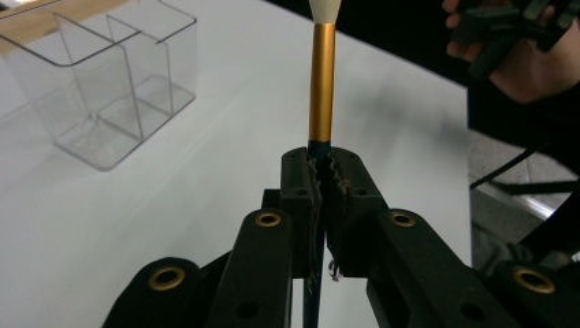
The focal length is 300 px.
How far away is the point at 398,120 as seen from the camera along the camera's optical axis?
1.239 feet

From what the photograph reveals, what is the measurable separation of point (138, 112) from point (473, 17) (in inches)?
10.29

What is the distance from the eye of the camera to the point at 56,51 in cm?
20.9

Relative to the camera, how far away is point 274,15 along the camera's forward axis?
47.4 cm

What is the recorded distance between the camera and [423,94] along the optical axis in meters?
0.43

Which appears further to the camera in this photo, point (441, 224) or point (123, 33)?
point (441, 224)

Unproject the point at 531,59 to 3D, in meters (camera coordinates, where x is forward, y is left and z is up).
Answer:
(0.295, -0.241, 0.105)

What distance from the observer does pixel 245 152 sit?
0.949ft

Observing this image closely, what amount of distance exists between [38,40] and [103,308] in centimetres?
18.1

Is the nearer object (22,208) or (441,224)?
(22,208)

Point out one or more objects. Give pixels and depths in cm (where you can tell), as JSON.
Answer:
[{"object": "clear plastic organizer", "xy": [114, 82]}, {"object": "paintbrush", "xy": [322, 82], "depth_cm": 8.1}]

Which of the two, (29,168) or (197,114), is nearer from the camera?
(29,168)

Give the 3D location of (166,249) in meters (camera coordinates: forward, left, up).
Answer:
(0.216, 0.090, -0.062)

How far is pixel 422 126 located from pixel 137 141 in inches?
12.97

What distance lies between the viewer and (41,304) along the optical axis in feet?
0.59

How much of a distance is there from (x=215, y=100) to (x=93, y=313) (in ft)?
0.72

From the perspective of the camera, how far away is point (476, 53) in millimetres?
302

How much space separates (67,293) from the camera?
0.19 metres
